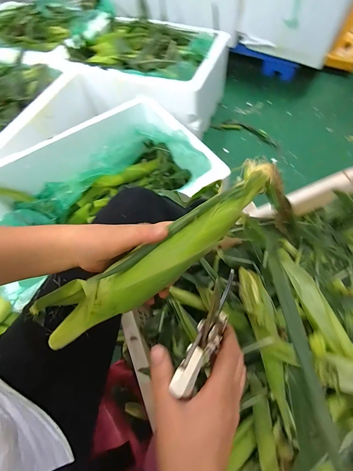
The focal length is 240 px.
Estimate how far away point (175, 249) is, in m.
0.261
